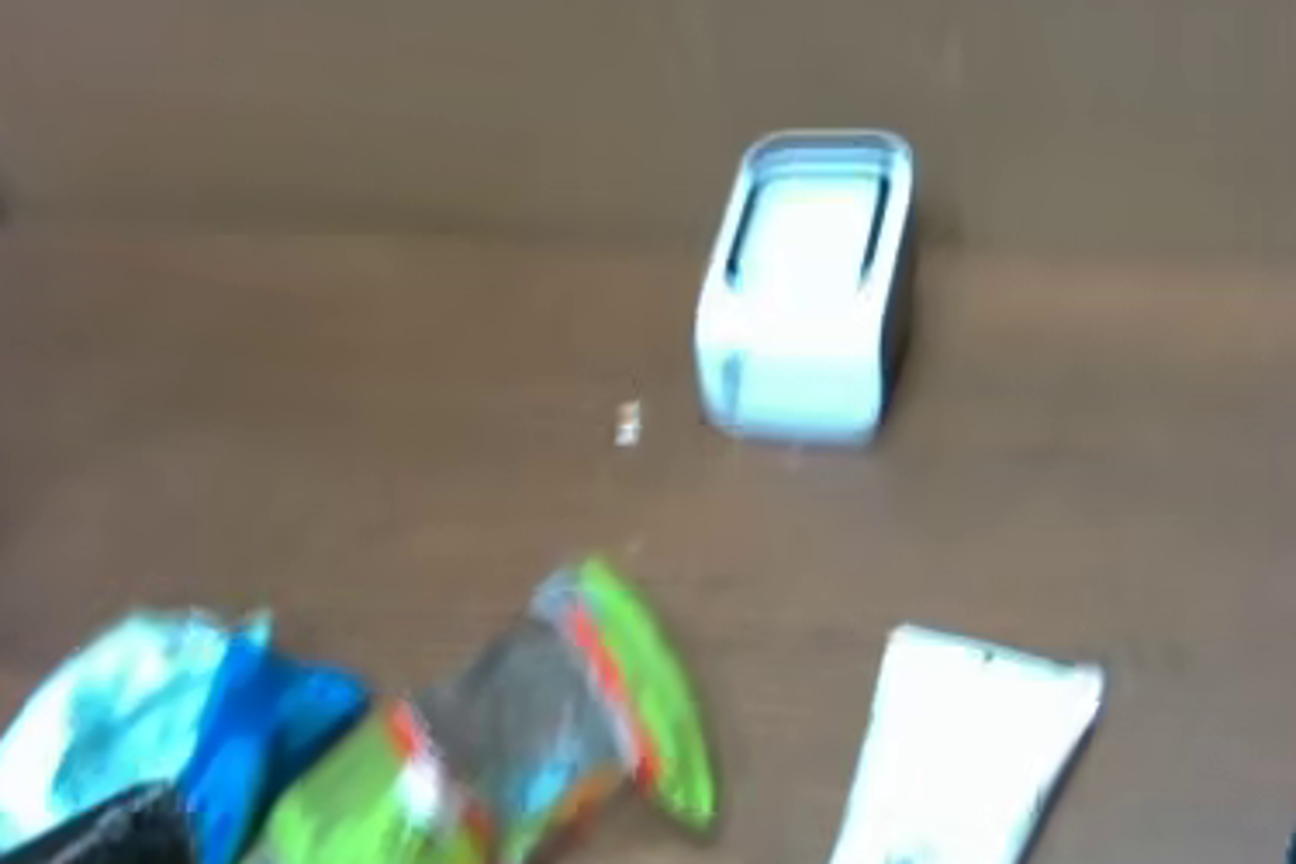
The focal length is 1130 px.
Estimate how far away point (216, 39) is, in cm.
74.1
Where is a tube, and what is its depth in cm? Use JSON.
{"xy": [934, 803], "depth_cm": 34.5}
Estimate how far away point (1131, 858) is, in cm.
35.5
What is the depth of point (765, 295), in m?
0.520
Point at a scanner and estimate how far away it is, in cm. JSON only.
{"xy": [806, 285], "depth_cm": 51.6}
